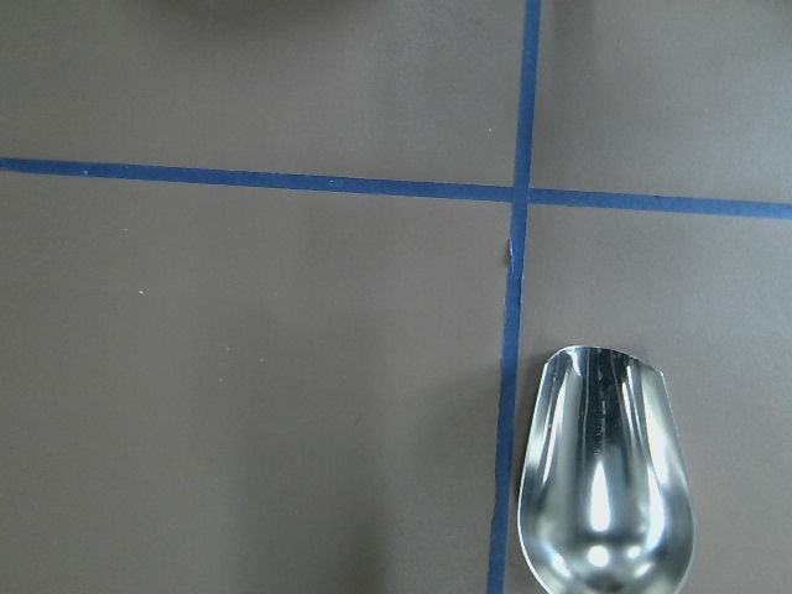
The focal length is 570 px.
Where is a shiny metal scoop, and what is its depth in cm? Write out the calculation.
Pixel: (603, 507)
Edges: (524, 470), (683, 470)
Size in the image = 683 - 524 = 159 px
Real size ~ 9.5 cm
Distance from the camera = focal length * real size / size in the image = 570 * 9.5 / 159 = 34.1 cm
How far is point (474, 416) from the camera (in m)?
0.360
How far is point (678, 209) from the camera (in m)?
0.363
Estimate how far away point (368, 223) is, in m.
0.370
